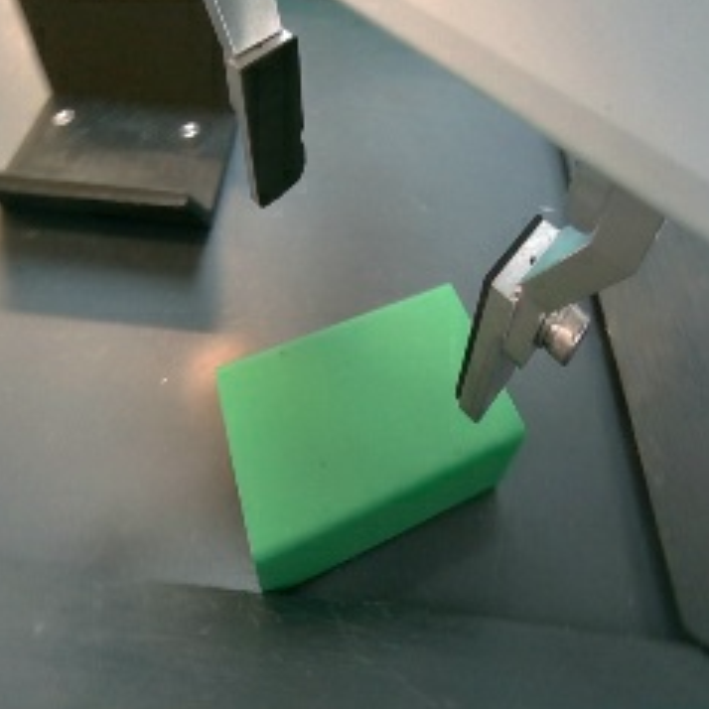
Q1. Could you tell me how far apart the spot at pixel column 275, row 513 and the spot at pixel column 162, row 704 really are?
A1. approximately 4.9 centimetres

Q2. i need the depth for the spot at pixel column 162, row 704
A2. approximately 11.6 centimetres

Q3. How distant is the spot at pixel column 87, row 210 from the spot at pixel column 412, row 177?
A3. approximately 18.4 centimetres

Q4. depth check: the spot at pixel column 412, row 177 beyond the spot at pixel column 600, row 507?
A4. yes

Q5. the spot at pixel column 87, row 210 further than 13 centimetres from cam
A5. yes

